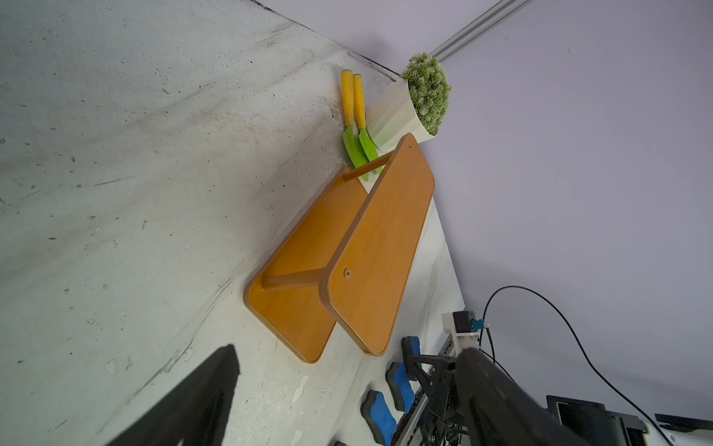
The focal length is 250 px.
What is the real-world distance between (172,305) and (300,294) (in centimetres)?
14.3

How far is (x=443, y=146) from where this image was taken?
76.5 centimetres

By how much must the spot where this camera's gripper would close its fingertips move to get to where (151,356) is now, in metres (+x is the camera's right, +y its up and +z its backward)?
(-0.177, -0.063, -0.127)

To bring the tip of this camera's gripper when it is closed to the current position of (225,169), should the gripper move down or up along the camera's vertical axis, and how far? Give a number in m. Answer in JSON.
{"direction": "up", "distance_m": 0.109}

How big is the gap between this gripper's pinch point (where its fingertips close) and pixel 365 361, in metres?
0.360

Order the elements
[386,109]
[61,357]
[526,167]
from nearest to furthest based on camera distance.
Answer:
[61,357] → [386,109] → [526,167]

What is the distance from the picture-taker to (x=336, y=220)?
0.422 metres

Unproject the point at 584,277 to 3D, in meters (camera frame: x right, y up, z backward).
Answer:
(0.559, -0.129, -0.596)

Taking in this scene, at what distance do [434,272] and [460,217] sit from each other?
19.8cm

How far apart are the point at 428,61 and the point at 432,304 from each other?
0.512 metres

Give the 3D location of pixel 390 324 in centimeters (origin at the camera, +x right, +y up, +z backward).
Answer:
(3.9, -9.7, -24.9)

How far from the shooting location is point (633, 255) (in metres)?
0.541

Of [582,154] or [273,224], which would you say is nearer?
[273,224]

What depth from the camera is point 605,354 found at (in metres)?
0.591

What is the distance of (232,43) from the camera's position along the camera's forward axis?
1.171 feet

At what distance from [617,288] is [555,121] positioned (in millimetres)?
381

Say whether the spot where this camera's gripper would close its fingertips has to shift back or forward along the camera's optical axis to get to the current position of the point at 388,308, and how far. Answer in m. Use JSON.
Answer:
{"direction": "forward", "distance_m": 0.156}

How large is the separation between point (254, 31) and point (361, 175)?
27.6cm

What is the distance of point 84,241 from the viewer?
208 millimetres

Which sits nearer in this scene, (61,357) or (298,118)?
(61,357)

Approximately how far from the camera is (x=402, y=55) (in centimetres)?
68.7

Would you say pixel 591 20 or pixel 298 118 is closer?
pixel 298 118

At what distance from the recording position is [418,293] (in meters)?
0.589

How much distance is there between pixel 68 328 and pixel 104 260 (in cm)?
5.1

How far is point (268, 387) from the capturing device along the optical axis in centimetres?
29.1

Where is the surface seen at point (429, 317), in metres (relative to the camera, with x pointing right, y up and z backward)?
(0.189, -0.219, -0.601)

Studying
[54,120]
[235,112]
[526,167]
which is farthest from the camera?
[526,167]
